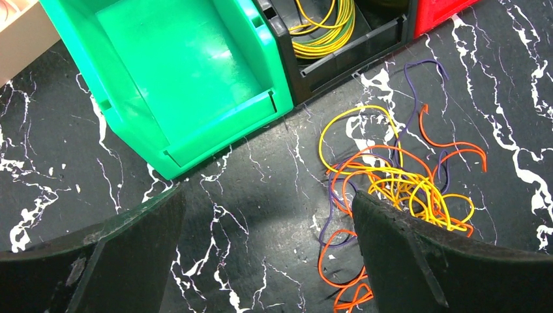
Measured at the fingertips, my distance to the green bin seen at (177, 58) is 7.0 inches.
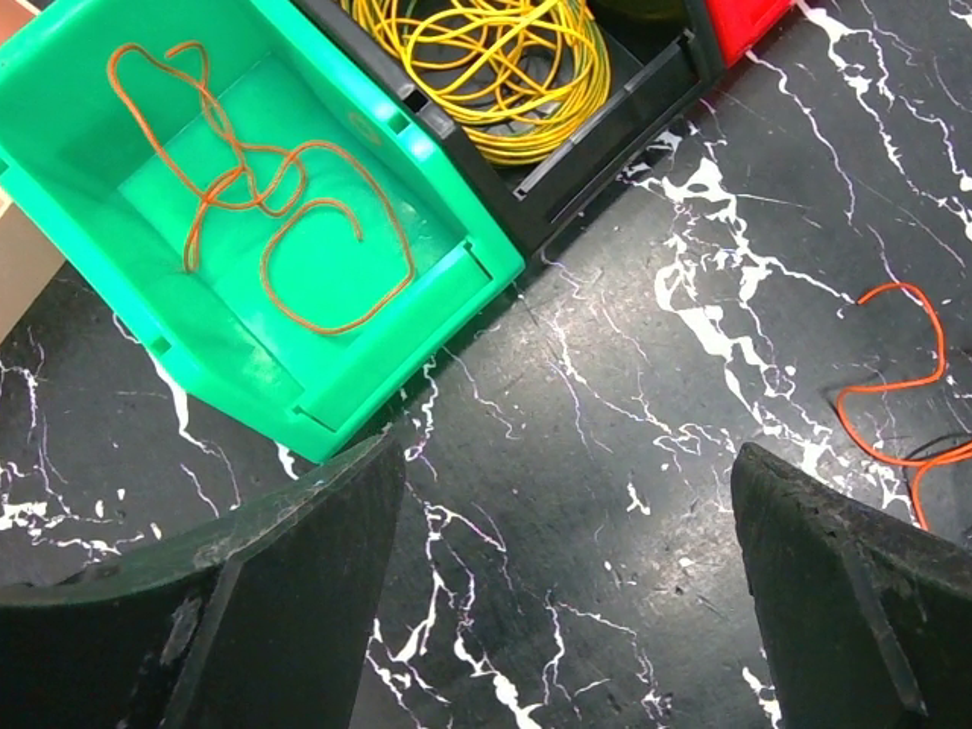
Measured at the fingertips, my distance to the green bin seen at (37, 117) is 10.0 inches.
